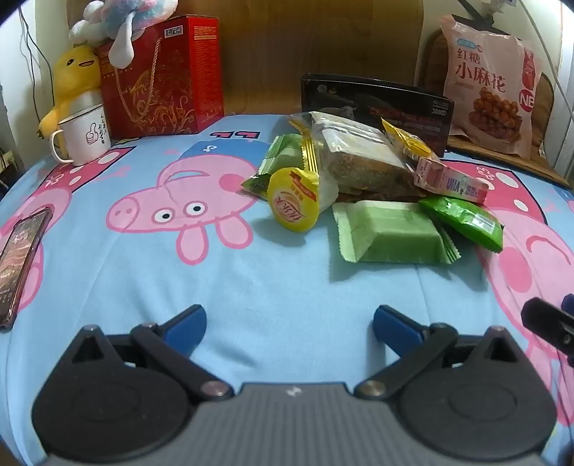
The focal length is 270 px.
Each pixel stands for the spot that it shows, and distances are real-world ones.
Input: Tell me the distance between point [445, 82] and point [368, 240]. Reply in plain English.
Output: Measured point to point, point [445, 82] and point [368, 240] are 396 millimetres apart.
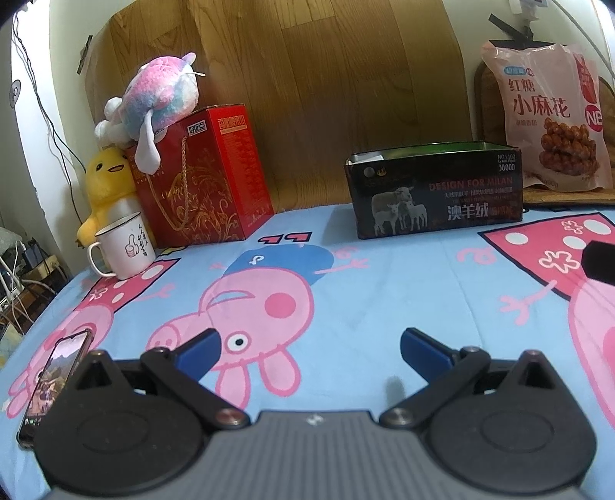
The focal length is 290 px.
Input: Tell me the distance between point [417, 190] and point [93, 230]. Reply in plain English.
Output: Measured point to point, point [417, 190] and point [93, 230] are 499 millimetres apart.
